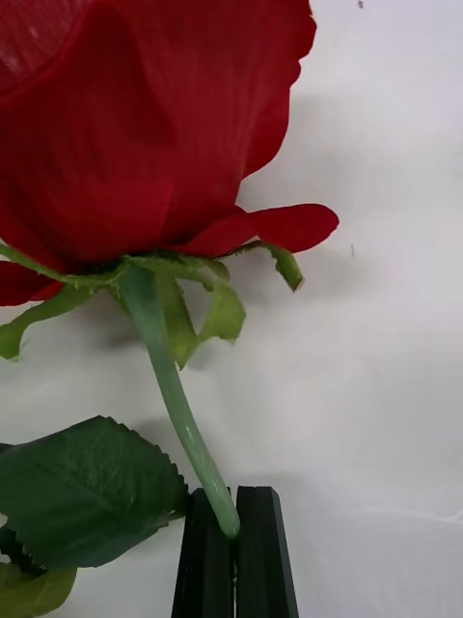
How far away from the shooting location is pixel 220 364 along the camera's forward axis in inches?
4.50

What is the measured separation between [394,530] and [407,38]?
0.151 metres

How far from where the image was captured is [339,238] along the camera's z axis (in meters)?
0.115

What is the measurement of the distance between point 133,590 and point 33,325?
0.086m

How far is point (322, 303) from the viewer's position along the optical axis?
4.51 inches

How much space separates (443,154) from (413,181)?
13 millimetres

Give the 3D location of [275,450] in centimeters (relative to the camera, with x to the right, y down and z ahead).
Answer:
(1.5, 4.2, 11.5)

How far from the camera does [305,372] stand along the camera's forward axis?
11.5 cm

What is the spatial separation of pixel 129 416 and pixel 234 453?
0.034 m

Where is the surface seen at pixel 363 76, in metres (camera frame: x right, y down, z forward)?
(0.041, -0.071, 0.114)

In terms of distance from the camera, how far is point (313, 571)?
0.377ft

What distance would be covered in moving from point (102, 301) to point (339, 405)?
0.078 metres

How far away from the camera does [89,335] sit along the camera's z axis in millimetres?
114

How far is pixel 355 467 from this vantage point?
0.115m

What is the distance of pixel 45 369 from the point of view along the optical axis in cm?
11.3

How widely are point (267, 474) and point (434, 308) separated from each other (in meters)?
0.072

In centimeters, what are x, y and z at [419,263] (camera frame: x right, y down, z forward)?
(5.9, -1.4, 11.5)

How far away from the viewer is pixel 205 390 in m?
0.114
